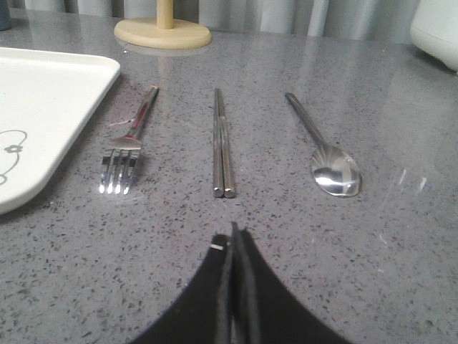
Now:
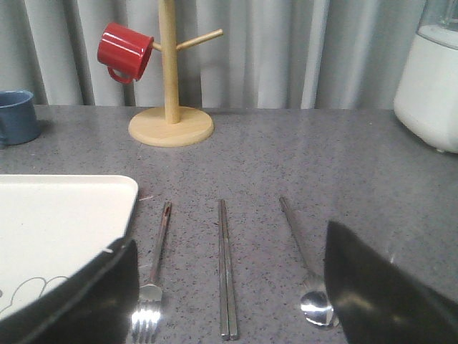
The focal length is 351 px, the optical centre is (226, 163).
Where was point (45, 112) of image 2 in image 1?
[21, 14]
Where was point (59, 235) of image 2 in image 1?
[20, 99]
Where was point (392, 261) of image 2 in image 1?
[417, 149]
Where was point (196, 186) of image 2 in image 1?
[189, 78]
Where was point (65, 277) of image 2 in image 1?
[23, 132]
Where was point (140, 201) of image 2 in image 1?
[122, 82]
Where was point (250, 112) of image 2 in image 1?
[252, 33]
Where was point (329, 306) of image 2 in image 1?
[346, 178]
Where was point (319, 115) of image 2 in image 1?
[327, 40]
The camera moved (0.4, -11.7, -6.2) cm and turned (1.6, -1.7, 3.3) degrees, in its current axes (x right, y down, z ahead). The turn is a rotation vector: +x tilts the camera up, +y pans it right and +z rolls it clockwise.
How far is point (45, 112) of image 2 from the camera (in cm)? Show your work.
Same point in image 1: (21, 14)
Lens distortion: small
Corrected for the turn = (21, 14) rotated by (-1.6, 1.7, -3.3) degrees = (29, 39)
Disparity in y = 39 - 112 = -73 px
Pixels from centre = 39 - 163 = -124 px
Depth = (focal length * move down - pixels from centre * move ahead) / disparity = (351 * (-11.7) - (-124) * (-6.2)) / (-73) = (-4106.7 - 768.8) / (-73) = -4875.5 / (-73) = 66.8 cm
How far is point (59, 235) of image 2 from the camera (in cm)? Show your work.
Same point in image 1: (20, 99)
Lens distortion: small
Corrected for the turn = (20, 99) rotated by (-1.6, 1.7, -3.3) degrees = (32, 121)
Disparity in y = 121 - 235 = -114 px
Pixels from centre = 121 - 163 = -42 px
Depth = (focal length * move down - pixels from centre * move ahead) / disparity = (351 * (-11.7) - (-42) * (-6.2)) / (-114) = (-4106.7 - 260.4) / (-114) = -4367.1 / (-114) = 38.3 cm
